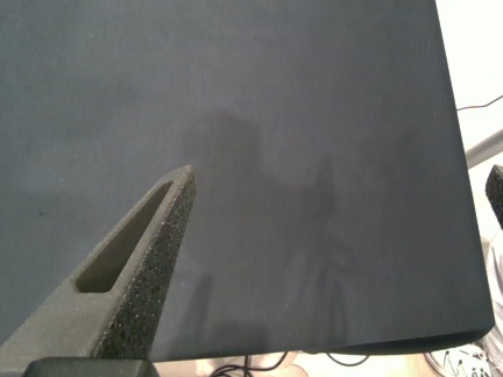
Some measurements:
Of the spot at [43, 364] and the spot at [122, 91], the spot at [43, 364] is higher.
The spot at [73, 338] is 223 mm above the table.
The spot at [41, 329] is 220 mm above the table.
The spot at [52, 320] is 219 mm above the table.
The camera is 302 mm above the table.
